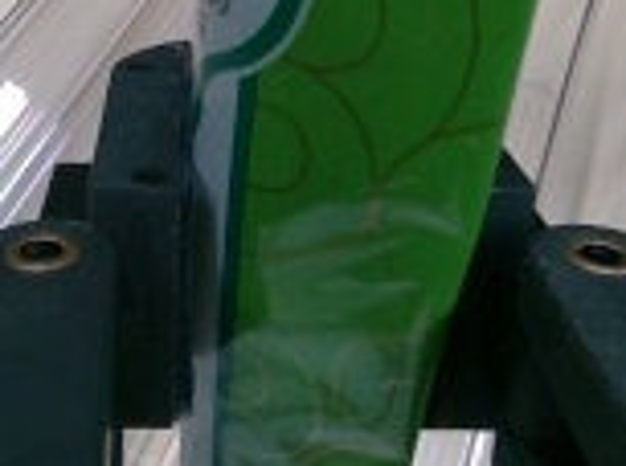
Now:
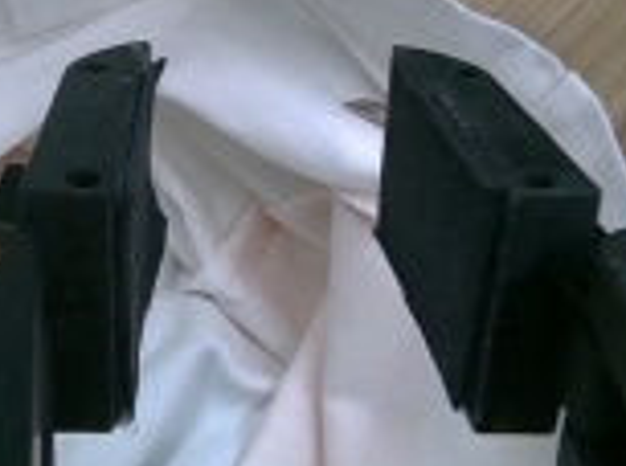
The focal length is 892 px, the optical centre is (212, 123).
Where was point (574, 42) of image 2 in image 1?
hidden
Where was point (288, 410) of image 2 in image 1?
out of view
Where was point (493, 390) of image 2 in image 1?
on the gripper
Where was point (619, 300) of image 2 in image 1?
on the gripper
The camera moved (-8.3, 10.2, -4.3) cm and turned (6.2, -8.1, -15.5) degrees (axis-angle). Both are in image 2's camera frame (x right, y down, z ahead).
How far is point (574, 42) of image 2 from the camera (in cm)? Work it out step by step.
Match in image 1: hidden, so can't triangulate
Depth ≈ 35.9 cm
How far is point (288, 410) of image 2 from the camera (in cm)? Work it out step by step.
Match in image 1: out of view, so can't triangulate
Depth ≈ 21.0 cm
